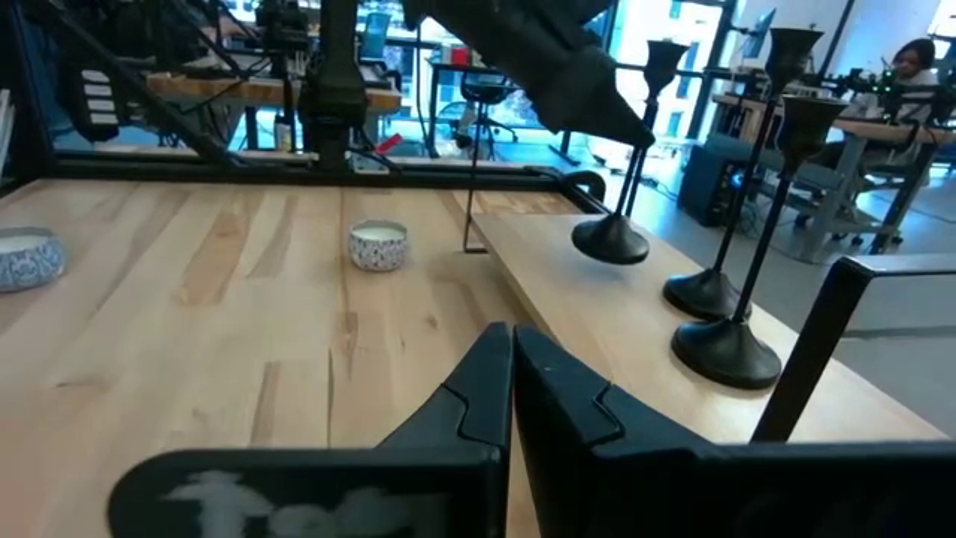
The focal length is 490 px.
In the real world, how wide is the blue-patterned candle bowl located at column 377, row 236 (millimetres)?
About 55 millimetres.
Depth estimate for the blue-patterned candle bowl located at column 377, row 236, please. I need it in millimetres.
Its depth is about 497 millimetres.
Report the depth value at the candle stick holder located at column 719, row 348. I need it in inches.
About 12.6 inches.
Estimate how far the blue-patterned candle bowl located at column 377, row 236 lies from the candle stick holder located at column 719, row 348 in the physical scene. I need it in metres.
approx 0.328 metres
